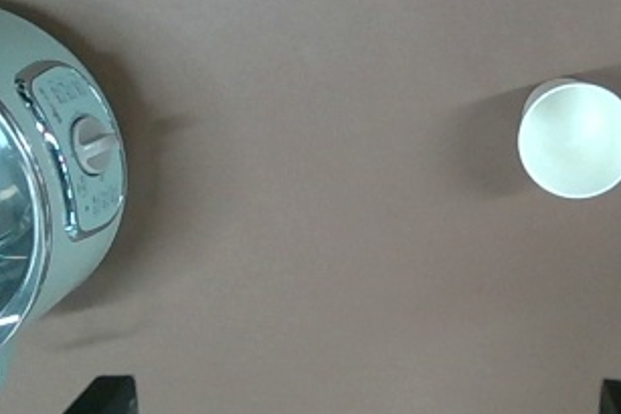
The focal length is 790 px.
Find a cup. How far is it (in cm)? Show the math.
Pixel: (579, 136)
Edges: (563, 197), (591, 85)
Size in pixels = √((591 − 563)² + (197 − 85)²) = 115 px
Real size ≈ 7.5 cm
Depth = focal length × real size ÷ size in pixels = 790 × 7.5 ÷ 115 = 51.5 cm
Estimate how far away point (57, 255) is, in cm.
51.1
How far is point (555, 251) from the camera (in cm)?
61.6
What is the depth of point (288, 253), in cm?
62.8
